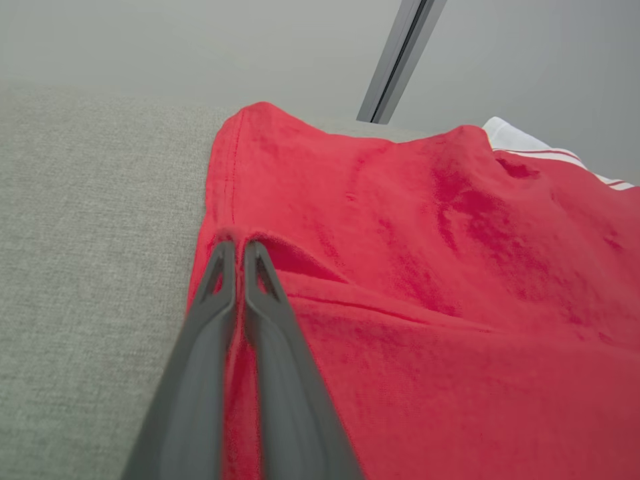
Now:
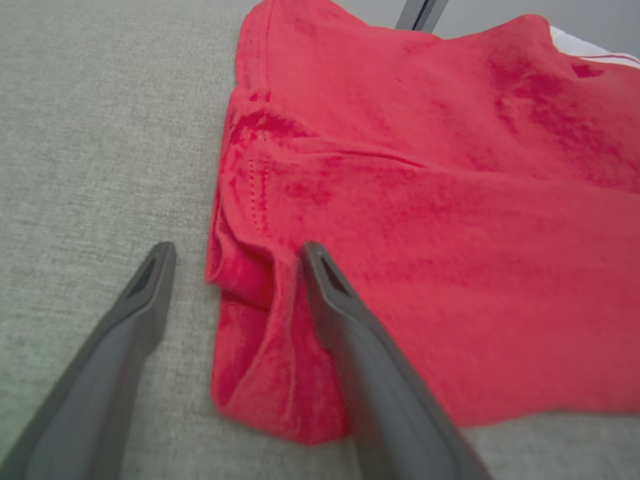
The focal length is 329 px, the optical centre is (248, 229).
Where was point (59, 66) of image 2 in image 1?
[44, 196]
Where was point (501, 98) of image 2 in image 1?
[442, 211]
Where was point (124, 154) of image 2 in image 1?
[99, 295]
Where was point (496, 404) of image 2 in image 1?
out of view
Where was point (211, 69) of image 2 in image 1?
[183, 193]
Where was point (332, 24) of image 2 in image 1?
[293, 139]
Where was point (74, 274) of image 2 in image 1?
[48, 431]
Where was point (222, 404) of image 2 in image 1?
out of view
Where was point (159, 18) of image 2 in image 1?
[140, 134]
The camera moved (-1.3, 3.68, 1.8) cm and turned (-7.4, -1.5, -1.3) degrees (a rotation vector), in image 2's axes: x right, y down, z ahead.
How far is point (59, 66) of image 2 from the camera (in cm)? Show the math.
In image 1: (44, 196)
Lens distortion: small
Without the rotation = (44, 196) rotated by (7.4, 1.5, 1.3) degrees = (53, 149)
Disparity in y = 149 - 66 = 83 px
Pixels from centre = 149 - 229 = -80 px
Depth = (focal length * move down - pixels from centre * move ahead) / disparity = (329 * 3.68 - (-80) * 1.8) / 83 = (1210.72 - (-144)) / 83 = 1354.72 / 83 = 16.3 cm
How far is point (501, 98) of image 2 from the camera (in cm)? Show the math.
In image 1: (442, 211)
Lens distortion: too large to triangulate
Depth ≈ 17.5 cm
